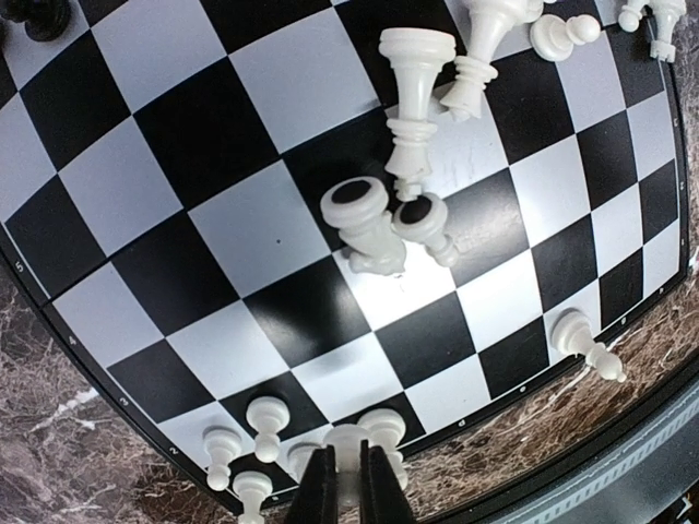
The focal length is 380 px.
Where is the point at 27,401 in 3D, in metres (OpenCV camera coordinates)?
(-0.160, 0.071, 0.137)

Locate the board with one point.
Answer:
(164, 131)

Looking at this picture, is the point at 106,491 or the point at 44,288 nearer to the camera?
the point at 44,288

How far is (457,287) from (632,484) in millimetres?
393

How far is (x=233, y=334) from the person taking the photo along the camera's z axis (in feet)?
0.387

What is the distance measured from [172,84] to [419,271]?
9.3 cm

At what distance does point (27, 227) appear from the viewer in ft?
0.309

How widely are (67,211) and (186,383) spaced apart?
0.238 ft

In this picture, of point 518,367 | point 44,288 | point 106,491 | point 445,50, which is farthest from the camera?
point 106,491

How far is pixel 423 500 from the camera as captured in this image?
0.200 m

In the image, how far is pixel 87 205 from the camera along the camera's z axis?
96 mm

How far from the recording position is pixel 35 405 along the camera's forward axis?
0.138 metres

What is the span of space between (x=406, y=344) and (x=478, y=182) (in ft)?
0.197

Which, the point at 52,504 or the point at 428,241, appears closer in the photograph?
the point at 428,241

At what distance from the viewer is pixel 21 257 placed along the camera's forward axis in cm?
9.7

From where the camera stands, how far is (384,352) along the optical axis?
0.128m

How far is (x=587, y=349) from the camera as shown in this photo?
124mm

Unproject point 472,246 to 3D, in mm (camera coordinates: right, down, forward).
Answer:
(43, -6, 118)
